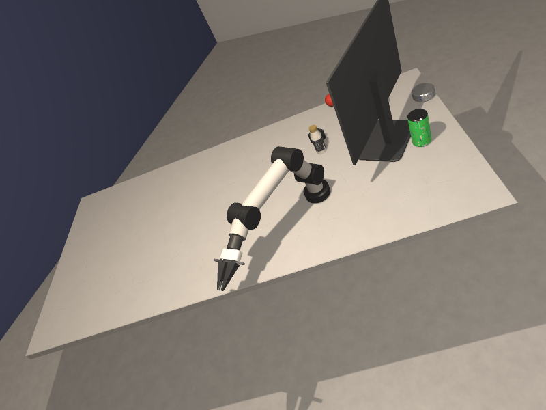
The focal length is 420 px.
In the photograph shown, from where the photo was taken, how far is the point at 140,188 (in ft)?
6.53

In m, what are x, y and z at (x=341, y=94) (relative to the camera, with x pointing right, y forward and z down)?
(0.200, 1.223, -0.321)

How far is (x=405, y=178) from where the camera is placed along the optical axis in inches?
55.68

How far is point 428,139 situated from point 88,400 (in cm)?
221.5

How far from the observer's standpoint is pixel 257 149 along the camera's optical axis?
184.4cm

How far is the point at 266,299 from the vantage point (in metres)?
2.33

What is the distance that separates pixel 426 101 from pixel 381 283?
3.096ft

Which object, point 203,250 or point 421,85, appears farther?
point 421,85

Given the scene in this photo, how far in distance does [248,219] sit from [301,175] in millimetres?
266

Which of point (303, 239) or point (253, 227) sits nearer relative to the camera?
point (253, 227)

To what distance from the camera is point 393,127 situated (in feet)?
5.03

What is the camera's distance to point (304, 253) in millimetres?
1361

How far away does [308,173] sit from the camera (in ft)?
4.60

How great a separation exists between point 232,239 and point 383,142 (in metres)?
0.70

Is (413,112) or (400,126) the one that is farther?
(400,126)

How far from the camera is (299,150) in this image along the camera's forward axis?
4.298ft

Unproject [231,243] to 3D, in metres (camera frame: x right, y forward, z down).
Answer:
(-0.123, 1.234, 0.113)
